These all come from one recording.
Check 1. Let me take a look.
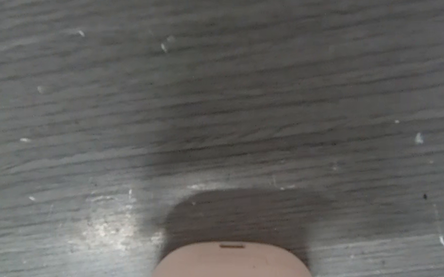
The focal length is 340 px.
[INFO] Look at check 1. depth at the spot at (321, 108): 103 millimeters
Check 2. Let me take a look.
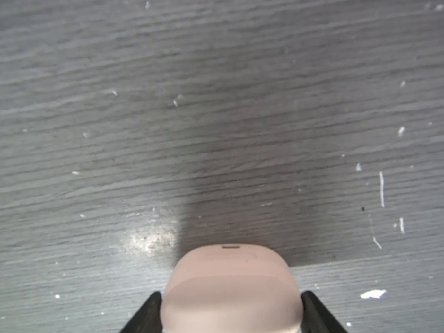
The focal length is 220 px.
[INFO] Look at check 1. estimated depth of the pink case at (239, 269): 100 millimeters
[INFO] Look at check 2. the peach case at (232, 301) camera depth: 81 millimeters
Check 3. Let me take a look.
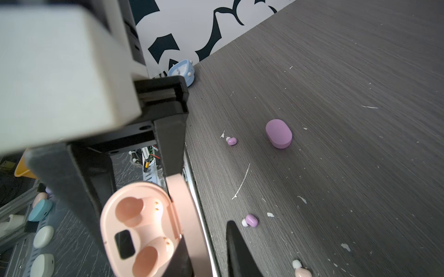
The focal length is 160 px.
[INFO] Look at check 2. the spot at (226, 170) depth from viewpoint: 96 millimeters
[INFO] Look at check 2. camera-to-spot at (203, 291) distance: 83 millimeters
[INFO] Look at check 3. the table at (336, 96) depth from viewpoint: 330 millimeters
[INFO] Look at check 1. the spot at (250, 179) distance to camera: 111 millimeters
